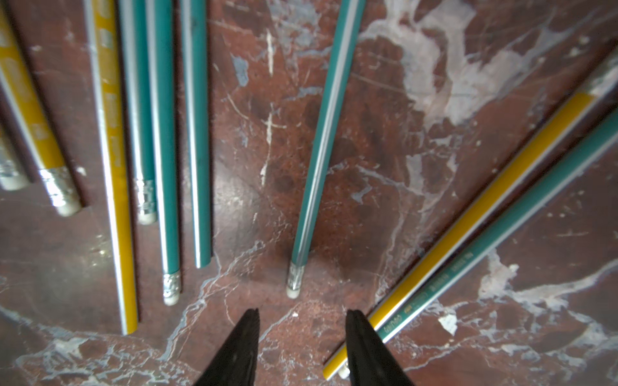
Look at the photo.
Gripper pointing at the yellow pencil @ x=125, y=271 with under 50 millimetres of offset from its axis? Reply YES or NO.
NO

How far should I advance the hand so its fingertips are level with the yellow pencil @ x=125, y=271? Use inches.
approx. 0.5 inches

